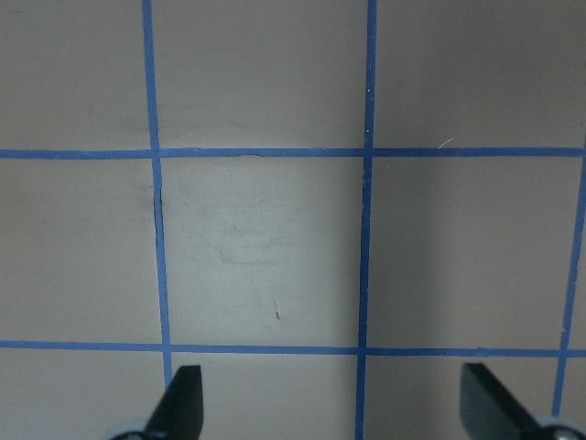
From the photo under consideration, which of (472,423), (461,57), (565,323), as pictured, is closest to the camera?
(472,423)

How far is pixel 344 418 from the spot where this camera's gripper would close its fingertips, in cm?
42.0

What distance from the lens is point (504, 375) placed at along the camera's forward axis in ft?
1.682

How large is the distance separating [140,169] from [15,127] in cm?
15.1

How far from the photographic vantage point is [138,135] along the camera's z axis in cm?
47.8

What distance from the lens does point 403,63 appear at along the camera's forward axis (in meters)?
0.454

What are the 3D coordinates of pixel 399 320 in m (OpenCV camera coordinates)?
(0.122, 0.121, 0.506)

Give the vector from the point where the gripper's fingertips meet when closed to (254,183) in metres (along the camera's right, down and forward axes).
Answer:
(-0.061, -0.099, 0.323)

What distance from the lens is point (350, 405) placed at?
20.78 inches

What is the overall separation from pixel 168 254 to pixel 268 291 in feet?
0.415

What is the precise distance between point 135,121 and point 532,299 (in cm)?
50.0

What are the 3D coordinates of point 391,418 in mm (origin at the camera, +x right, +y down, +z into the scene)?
(118, 249, 529)

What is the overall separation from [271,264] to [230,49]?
0.799 feet

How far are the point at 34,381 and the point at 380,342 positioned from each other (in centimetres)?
44.2

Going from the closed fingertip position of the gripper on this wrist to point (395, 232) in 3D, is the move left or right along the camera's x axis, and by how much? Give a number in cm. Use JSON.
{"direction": "right", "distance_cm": 10.1}

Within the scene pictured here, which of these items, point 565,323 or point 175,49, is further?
point 565,323

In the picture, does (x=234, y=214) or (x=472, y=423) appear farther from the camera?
(x=234, y=214)

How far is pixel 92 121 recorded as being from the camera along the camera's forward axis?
47.7 cm

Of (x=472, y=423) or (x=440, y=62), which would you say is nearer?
(x=472, y=423)

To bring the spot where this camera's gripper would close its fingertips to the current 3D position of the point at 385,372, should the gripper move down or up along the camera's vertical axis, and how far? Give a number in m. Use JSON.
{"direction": "down", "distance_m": 0.129}

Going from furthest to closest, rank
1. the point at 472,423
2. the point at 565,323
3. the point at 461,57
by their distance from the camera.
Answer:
the point at 565,323, the point at 461,57, the point at 472,423

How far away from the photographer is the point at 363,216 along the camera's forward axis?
485 mm

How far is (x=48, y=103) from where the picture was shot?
47.6cm

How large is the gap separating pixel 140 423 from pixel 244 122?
40.4 centimetres

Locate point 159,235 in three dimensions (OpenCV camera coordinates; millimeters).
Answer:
(-161, 19, 498)

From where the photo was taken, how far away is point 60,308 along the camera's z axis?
520mm

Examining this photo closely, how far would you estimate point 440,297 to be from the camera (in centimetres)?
49.9
